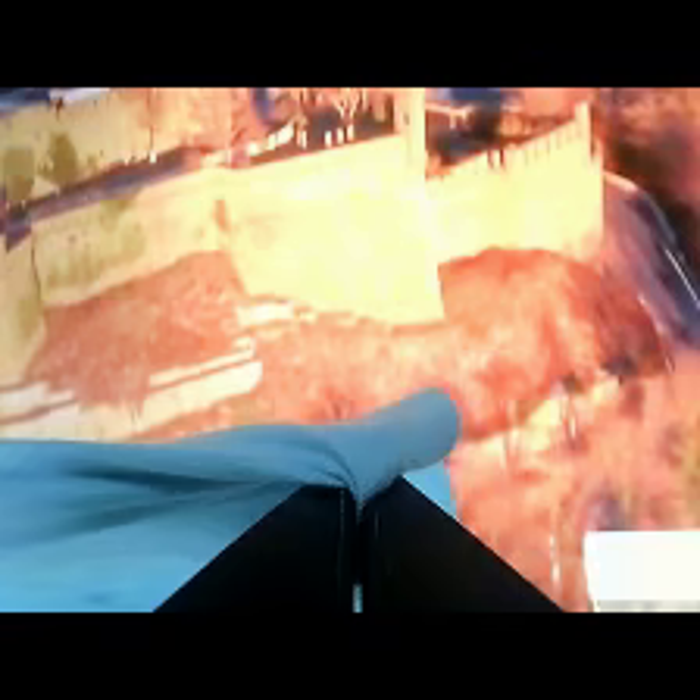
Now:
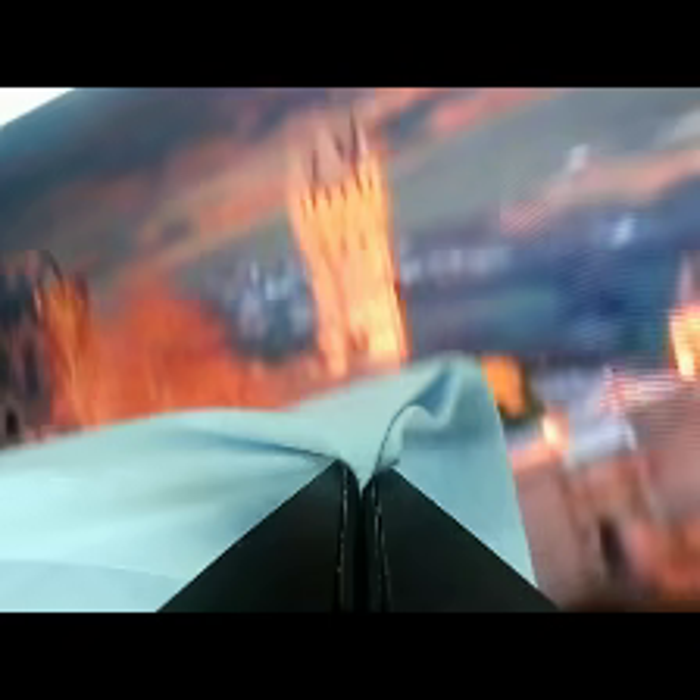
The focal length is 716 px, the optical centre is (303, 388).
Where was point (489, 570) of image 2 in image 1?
on the gripper
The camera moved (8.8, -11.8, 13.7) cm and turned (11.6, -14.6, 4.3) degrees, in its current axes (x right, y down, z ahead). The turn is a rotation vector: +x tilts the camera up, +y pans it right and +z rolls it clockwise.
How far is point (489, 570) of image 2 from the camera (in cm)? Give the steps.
Same point in image 1: it moves with the camera, so can't triangulate
Depth by eye ≈ 11.5 cm
